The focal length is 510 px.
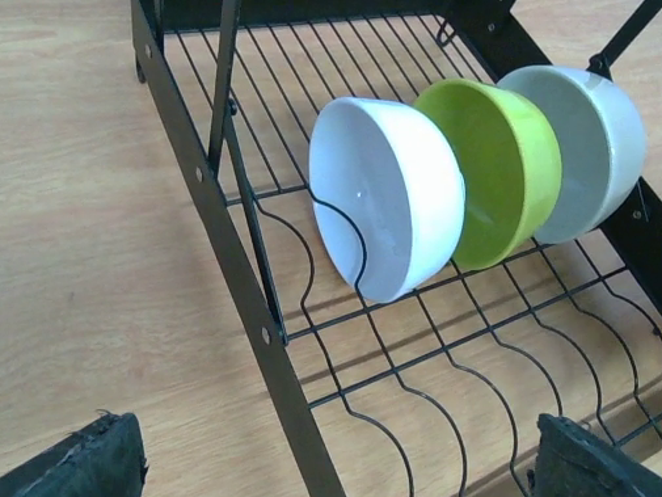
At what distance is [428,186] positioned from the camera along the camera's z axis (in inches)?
9.32

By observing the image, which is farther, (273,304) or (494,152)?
(494,152)

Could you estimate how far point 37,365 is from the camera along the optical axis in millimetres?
255

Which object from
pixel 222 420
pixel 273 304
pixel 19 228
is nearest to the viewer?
pixel 273 304

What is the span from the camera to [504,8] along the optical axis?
1.348 feet

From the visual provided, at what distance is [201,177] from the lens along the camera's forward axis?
0.276 m

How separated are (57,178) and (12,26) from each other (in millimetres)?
135

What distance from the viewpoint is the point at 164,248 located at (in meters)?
0.306

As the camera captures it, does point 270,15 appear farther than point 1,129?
Yes

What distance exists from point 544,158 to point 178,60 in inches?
10.53

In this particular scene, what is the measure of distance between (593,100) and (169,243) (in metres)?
0.258

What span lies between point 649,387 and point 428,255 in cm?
21.9

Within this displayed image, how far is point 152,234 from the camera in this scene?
1.013 feet

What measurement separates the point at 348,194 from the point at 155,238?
12.0 cm

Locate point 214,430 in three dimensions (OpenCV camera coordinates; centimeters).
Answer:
(-6.0, 9.4, 26.2)

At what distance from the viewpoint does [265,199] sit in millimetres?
339

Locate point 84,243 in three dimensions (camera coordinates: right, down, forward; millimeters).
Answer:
(-142, -3, 294)

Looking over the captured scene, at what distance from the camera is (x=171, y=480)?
245 mm

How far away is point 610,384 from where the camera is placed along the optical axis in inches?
13.37

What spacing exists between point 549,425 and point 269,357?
6.84 inches

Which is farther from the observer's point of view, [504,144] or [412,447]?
[504,144]

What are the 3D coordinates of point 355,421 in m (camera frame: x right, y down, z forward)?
(0.014, 0.097, 0.283)

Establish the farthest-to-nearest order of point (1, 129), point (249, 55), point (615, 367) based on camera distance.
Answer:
point (249, 55) → point (615, 367) → point (1, 129)
